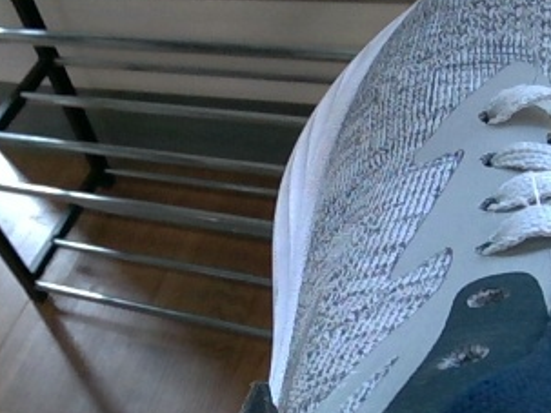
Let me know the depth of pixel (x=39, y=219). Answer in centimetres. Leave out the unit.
90.1
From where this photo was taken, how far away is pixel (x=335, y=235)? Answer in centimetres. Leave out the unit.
11.6
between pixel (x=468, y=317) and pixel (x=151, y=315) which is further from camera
pixel (x=151, y=315)
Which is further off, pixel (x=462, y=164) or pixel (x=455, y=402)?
pixel (x=462, y=164)
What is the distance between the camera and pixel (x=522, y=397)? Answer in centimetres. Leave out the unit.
6.4
